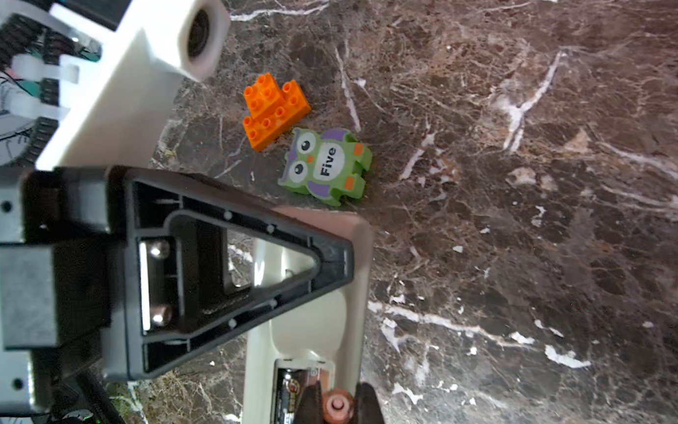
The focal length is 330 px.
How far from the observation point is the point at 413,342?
22.1 cm

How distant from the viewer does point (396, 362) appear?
223mm

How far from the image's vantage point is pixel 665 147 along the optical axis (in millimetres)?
189

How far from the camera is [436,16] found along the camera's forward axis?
0.266 m

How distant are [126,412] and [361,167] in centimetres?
31.1

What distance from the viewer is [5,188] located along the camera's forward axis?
0.281 ft

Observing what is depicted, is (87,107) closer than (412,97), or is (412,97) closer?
(87,107)

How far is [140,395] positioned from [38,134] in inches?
10.72

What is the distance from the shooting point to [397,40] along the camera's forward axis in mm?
276

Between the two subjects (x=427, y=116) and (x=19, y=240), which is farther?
(x=427, y=116)

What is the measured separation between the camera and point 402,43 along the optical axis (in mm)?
274

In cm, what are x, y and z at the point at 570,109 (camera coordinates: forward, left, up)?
(21.3, -14.8, 6.1)

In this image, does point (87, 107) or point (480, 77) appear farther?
point (480, 77)

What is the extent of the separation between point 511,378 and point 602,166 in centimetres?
13.0

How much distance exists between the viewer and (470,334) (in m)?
0.209

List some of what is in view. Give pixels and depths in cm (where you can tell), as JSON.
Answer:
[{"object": "green owl block", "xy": [326, 166], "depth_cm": 25.6}, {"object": "batteries", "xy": [285, 413]}, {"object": "remote control", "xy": [309, 316], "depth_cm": 13.1}]

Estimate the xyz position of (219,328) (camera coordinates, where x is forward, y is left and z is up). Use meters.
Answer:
(0.117, 0.043, -0.039)

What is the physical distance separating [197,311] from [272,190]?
18.0 cm
